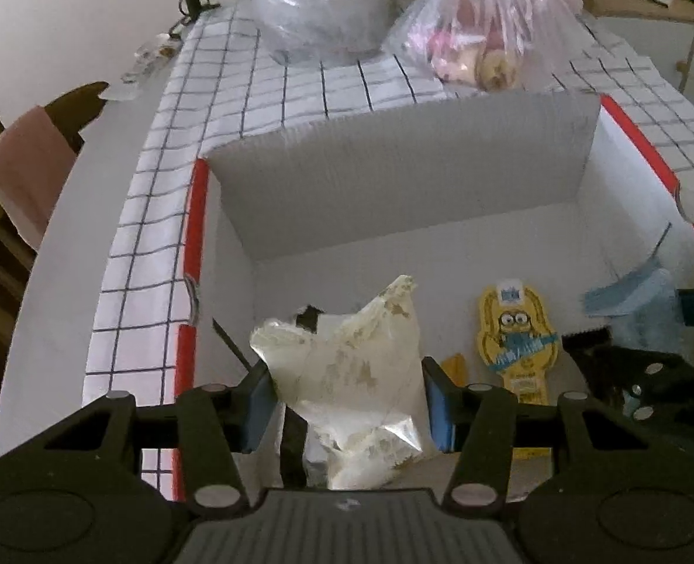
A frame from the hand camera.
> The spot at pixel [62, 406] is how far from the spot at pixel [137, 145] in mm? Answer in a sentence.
The distance is about 325 mm.
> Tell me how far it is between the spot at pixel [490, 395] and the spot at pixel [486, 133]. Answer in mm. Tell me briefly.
Around 221 mm.
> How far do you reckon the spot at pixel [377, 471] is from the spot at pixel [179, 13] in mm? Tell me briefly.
920 mm or so.
